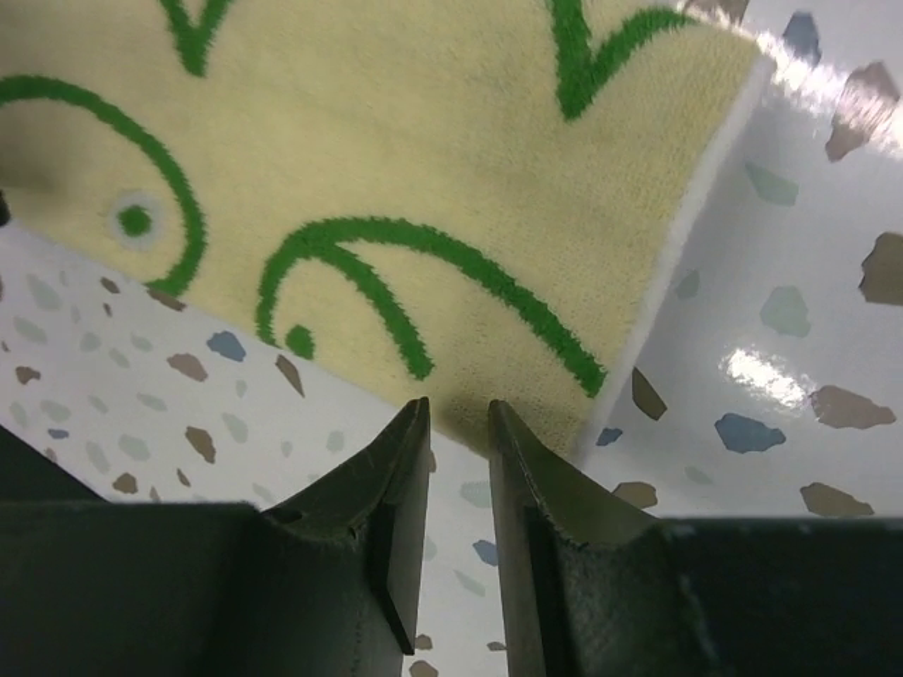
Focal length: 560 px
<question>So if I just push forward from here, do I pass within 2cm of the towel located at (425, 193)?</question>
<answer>No</answer>
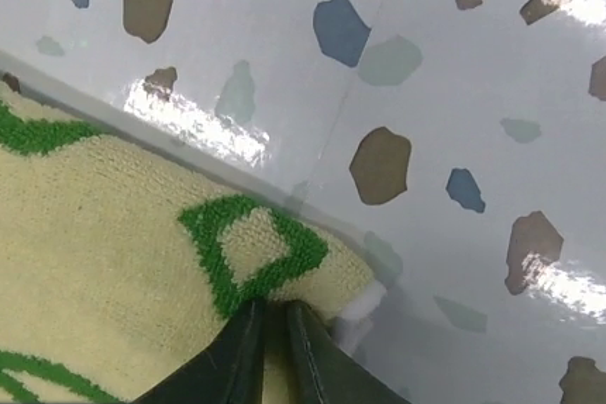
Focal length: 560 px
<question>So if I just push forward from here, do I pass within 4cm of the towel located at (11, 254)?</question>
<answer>No</answer>
